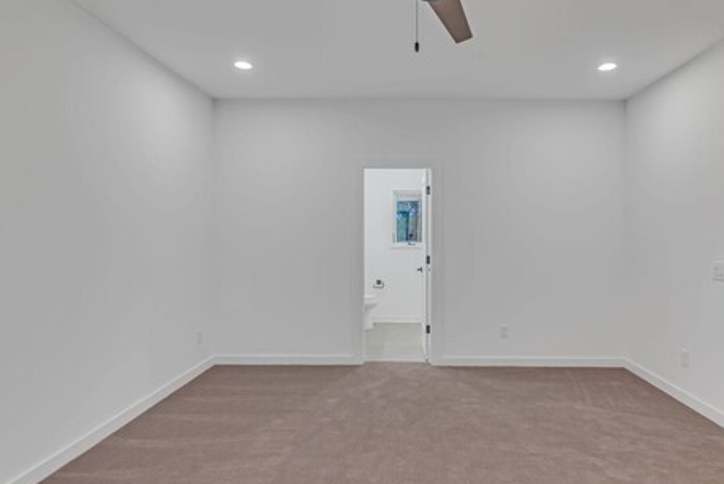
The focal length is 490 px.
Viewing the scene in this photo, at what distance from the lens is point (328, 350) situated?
16.1ft

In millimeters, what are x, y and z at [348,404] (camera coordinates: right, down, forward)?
(-114, 1247, 3757)

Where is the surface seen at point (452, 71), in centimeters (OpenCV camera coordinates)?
(72, -137, 415)

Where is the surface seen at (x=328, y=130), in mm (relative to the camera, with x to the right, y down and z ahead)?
(-356, -1104, 4948)

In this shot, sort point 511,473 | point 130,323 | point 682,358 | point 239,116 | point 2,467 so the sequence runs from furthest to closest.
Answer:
point 239,116, point 682,358, point 130,323, point 511,473, point 2,467

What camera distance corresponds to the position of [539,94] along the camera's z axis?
483cm

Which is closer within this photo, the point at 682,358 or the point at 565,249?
the point at 682,358

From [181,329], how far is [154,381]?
578mm

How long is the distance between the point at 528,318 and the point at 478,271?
672 millimetres

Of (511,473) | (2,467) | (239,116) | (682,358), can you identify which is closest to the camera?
(2,467)

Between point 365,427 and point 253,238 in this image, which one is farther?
point 253,238

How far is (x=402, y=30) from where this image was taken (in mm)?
3283

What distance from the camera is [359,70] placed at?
4034mm

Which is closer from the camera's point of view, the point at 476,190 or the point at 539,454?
the point at 539,454

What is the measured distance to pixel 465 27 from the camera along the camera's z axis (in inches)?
95.9

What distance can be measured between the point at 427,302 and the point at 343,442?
2.37 m

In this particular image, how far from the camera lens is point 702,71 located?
12.6ft

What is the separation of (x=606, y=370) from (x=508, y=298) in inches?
43.3

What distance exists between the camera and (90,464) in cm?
260

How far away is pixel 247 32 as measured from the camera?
322 cm

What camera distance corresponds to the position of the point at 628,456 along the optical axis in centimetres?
298

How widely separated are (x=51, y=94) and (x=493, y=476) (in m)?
3.11

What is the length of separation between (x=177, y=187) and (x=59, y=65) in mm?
1560
